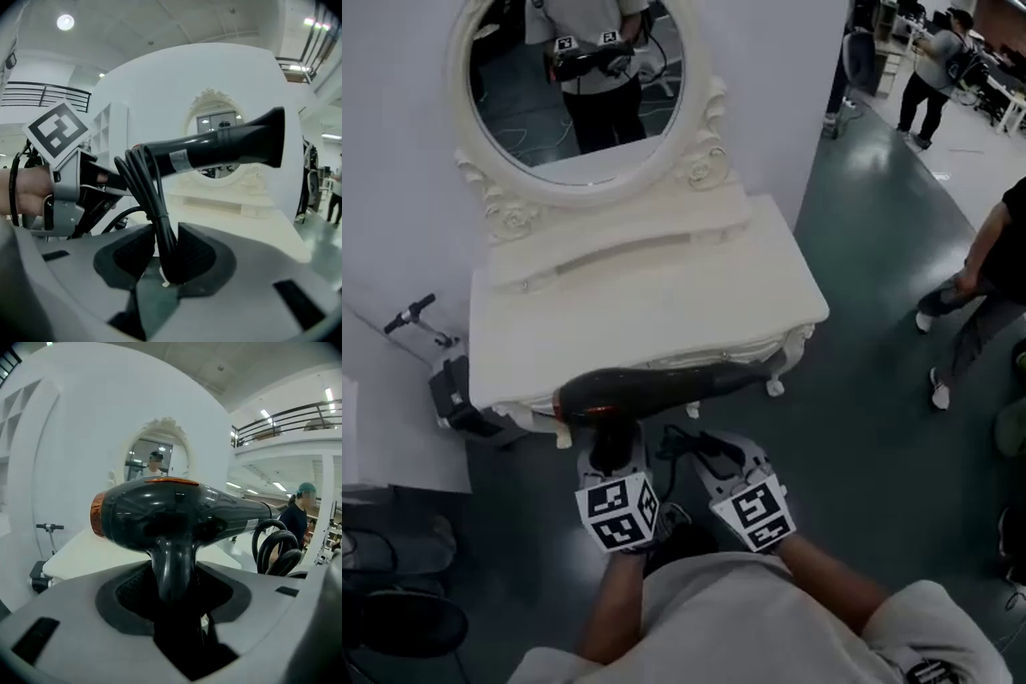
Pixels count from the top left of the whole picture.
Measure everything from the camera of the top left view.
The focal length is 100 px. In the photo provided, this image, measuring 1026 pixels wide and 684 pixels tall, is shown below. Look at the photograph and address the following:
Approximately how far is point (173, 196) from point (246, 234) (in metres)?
0.515

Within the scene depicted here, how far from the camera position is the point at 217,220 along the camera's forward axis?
48.9 centimetres

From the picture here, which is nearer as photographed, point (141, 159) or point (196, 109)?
point (141, 159)

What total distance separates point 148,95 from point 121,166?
125.2 centimetres

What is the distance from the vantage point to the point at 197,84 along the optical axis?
67.0cm

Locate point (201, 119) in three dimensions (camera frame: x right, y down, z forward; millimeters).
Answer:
(237, -402, 719)

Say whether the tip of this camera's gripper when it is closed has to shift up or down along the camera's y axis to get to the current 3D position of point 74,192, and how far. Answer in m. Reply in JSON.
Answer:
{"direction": "up", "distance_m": 0.032}

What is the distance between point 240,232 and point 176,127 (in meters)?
0.838

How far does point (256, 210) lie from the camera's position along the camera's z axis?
432 mm

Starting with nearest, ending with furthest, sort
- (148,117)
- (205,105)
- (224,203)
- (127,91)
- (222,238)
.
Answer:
(222,238), (224,203), (205,105), (148,117), (127,91)

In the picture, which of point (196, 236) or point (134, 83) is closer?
point (196, 236)

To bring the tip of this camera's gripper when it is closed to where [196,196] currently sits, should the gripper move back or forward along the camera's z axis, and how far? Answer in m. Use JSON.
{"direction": "forward", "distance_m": 0.540}

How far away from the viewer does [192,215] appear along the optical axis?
1.848ft

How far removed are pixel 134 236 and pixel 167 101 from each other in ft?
3.476

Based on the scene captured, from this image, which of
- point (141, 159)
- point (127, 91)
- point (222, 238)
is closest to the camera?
point (222, 238)

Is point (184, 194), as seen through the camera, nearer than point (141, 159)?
No

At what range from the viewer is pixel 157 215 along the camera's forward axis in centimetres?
10.0

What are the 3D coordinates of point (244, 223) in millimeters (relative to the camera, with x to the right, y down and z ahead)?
(378, 265, 416)

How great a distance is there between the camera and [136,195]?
105 mm

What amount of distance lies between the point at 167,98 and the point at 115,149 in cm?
82.6

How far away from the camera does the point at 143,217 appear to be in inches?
22.54

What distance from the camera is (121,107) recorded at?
1143mm

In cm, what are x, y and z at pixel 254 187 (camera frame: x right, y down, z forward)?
(52.5, 10.1, 53.2)

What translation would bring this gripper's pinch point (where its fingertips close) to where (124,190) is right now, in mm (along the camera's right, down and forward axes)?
(-60, -25, 38)

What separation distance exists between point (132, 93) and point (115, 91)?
2.059 ft

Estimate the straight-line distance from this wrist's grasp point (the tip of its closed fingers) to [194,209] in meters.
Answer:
0.594

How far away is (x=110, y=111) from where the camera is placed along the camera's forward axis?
1041mm
